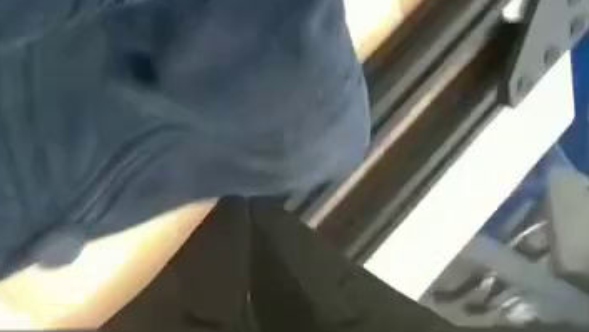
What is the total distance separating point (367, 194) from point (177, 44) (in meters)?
0.143

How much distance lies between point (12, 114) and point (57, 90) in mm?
13

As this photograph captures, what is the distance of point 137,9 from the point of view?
138mm

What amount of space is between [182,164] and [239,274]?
0.319 feet

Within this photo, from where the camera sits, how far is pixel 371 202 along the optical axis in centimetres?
26.7

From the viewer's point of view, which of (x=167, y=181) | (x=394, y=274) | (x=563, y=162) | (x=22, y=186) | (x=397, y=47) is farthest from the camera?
(x=563, y=162)

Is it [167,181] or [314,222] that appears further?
[314,222]

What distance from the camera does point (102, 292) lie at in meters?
0.196

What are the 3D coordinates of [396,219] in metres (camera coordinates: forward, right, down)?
(0.276, 0.047, 0.025)

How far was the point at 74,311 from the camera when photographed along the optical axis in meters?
0.191

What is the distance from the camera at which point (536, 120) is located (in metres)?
0.356

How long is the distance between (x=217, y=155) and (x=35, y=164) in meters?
0.055

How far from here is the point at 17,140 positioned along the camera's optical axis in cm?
13.5

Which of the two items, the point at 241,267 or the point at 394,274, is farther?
the point at 394,274

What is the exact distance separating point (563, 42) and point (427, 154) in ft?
0.319

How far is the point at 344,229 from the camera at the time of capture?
26.3 cm

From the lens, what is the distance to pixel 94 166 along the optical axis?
150mm

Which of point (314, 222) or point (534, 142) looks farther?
point (534, 142)

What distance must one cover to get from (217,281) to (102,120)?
0.305 ft

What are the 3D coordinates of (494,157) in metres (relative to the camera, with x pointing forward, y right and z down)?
(0.333, 0.112, -0.006)

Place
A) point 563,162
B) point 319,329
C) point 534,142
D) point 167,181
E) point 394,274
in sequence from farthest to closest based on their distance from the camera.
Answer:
point 563,162 → point 534,142 → point 394,274 → point 167,181 → point 319,329

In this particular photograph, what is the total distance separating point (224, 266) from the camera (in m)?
0.074

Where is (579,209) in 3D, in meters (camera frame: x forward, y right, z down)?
(2.865, 1.340, 0.198)
